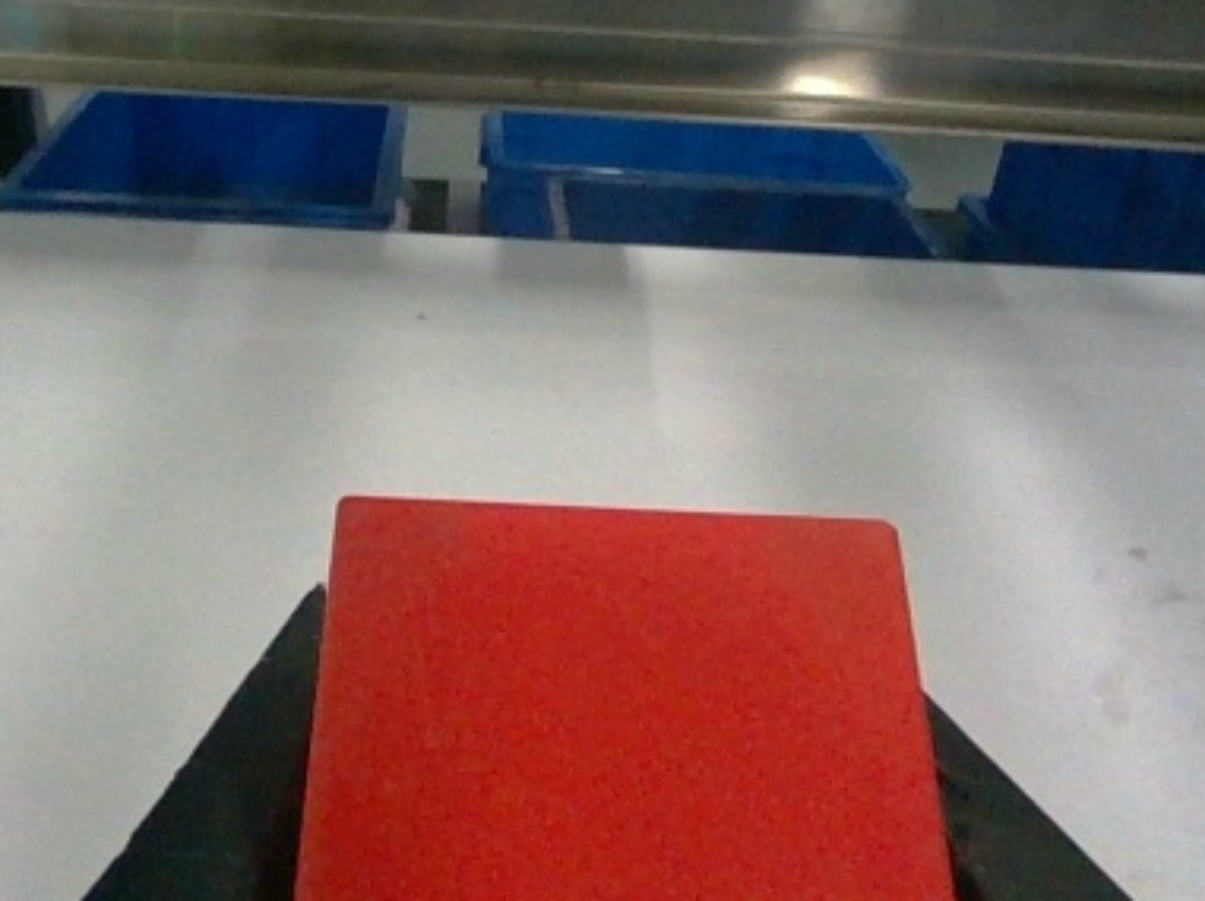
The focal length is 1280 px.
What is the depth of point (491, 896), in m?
0.067
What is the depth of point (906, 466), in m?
0.455
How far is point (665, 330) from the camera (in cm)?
51.2
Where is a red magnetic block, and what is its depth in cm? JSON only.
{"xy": [624, 817], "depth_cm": 6.9}
